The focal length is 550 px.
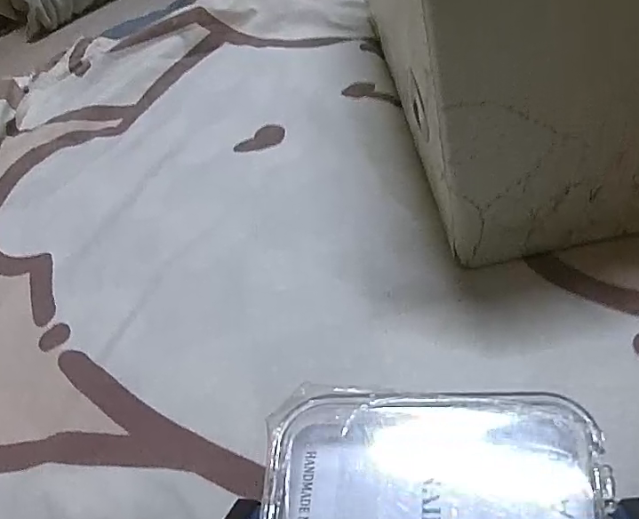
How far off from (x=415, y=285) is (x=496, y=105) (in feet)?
0.223

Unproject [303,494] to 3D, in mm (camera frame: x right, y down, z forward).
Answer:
(-5, 51, 112)

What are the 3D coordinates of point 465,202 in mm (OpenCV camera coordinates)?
(44, -18, 163)

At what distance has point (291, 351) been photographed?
17.1cm

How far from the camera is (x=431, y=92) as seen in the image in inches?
5.55

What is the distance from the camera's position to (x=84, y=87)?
0.345 metres

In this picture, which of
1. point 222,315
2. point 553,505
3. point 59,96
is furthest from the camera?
point 59,96

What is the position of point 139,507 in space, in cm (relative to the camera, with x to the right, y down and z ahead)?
(-5.6, 6.8, 14.2)

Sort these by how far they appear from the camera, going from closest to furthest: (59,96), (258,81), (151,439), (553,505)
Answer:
1. (553,505)
2. (151,439)
3. (258,81)
4. (59,96)

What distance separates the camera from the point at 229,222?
0.224 metres

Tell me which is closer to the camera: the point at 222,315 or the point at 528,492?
the point at 528,492

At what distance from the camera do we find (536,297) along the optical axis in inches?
6.50

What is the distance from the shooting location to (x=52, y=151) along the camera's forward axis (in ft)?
0.993

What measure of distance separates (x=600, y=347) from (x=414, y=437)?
7.1cm

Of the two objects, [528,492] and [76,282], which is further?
[76,282]

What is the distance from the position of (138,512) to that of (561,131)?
164mm

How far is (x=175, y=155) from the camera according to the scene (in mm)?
274

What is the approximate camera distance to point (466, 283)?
0.176m

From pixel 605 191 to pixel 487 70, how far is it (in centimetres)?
6.4

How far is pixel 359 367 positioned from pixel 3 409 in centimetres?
13.3

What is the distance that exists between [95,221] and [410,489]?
198 millimetres

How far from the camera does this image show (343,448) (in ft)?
0.383

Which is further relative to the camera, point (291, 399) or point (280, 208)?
point (280, 208)
